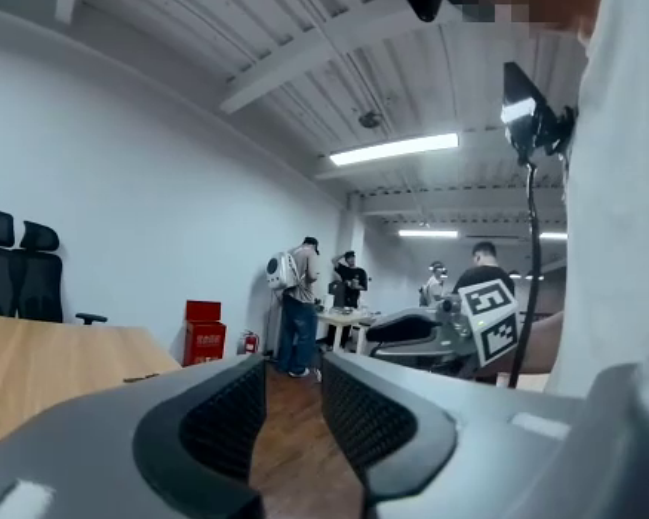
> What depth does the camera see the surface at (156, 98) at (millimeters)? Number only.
1088
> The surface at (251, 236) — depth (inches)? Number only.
76.3
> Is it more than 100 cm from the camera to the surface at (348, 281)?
Yes
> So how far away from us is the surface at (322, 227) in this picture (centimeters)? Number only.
285.6
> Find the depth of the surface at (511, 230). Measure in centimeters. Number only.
321.0
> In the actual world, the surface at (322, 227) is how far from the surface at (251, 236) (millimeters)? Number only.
1134
